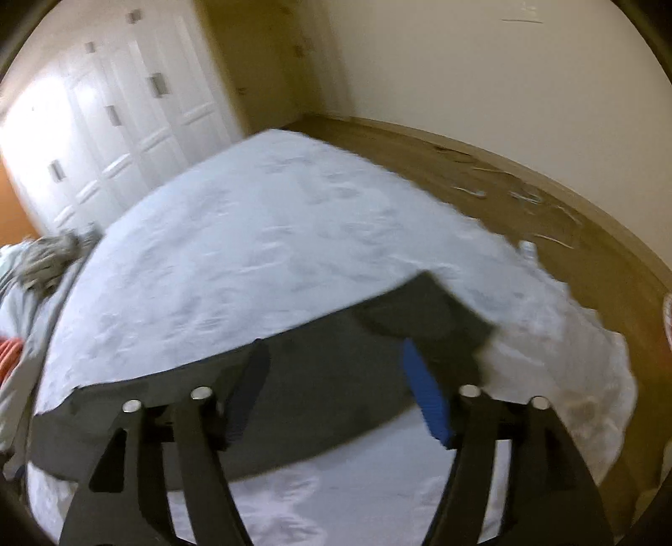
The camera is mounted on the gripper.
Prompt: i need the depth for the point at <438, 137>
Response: about 158.1 cm

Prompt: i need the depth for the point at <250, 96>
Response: about 310.1 cm

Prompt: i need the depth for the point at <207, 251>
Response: about 46.8 cm

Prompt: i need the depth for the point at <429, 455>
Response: about 16.1 cm

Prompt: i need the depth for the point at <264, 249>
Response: about 41.4 cm

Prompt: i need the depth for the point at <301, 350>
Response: about 25.8 cm

